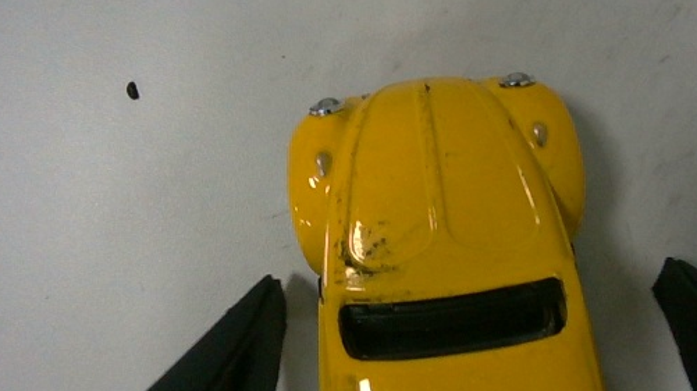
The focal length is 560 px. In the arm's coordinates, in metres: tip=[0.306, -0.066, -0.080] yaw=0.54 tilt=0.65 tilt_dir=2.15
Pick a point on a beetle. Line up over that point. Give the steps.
Beetle: at (445, 223)
Where the gripper would land: (447, 284)
Offset right in the picture ≈ -0.001 m
Offset up in the picture ≈ 0.011 m
Picture right, in the arm's axes = (cos(yaw), sin(yaw)) = (cos(0.54), sin(0.54)) = (0.858, 0.514)
Picture up, in the arm's axes = (-sin(yaw), cos(yaw)) = (-0.514, 0.858)
Move = offset right · picture right + offset up · picture up = -0.001 · (0.858, 0.514) + 0.011 · (-0.514, 0.858) = (-0.007, 0.009) m
New position = tip + move = (0.306, -0.066) + (-0.007, 0.009) = (0.299, -0.057) m
Distance to move = √((-0.007)² + 0.009²) = 0.011 m
Already lined up (within 0.02 m)? 0.011 < 0.02, so yes
